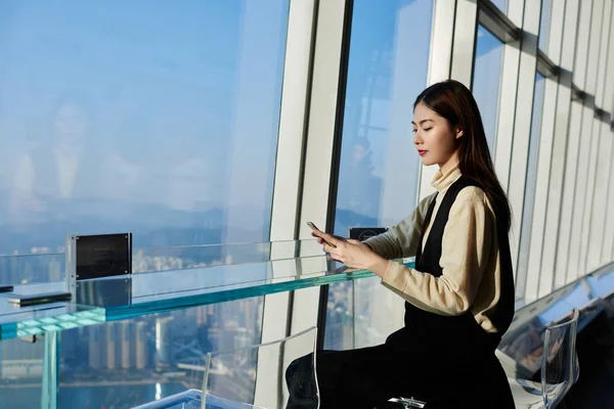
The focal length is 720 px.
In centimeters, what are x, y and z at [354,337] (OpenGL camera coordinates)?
(15, -43, -231)

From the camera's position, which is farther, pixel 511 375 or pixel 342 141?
pixel 511 375

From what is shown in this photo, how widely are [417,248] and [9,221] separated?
1.11m

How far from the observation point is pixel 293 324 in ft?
9.21

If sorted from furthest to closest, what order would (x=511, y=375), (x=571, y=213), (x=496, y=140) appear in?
(x=571, y=213)
(x=496, y=140)
(x=511, y=375)

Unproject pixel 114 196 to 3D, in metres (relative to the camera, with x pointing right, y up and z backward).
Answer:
(-0.53, 0.02, -1.97)

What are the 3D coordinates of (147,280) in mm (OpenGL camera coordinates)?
(-331, -159, -1489)

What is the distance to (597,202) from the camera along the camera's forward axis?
618 centimetres

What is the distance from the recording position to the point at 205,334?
246 cm

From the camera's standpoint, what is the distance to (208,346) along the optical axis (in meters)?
2.47

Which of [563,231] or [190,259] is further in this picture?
[563,231]

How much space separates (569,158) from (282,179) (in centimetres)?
474

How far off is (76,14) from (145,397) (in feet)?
3.88

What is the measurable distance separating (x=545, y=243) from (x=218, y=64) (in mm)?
5242

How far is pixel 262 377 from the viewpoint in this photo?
4.47 feet

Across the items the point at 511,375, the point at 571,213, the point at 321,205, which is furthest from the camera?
the point at 571,213

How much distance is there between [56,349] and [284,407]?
47 cm

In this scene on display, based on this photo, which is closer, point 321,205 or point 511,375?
point 321,205

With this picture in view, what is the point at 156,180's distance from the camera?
2129mm

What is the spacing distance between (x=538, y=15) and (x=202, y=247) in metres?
4.64

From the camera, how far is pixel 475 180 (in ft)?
5.66

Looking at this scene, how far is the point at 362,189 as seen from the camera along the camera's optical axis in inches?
128

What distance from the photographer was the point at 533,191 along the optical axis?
660 centimetres
